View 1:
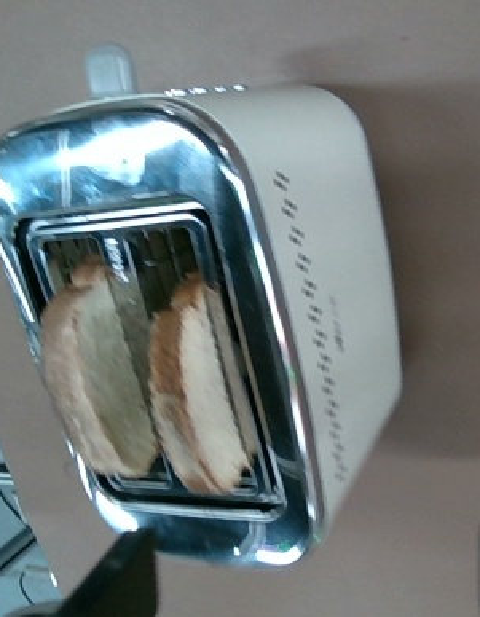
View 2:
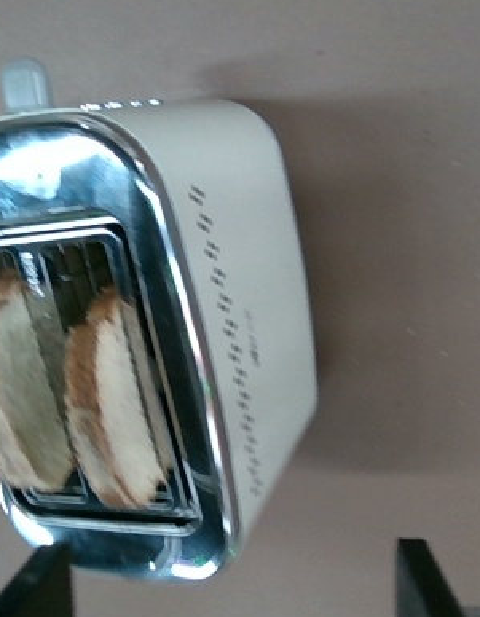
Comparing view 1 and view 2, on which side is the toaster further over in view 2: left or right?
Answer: left
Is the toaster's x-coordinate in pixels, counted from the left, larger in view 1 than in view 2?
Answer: yes
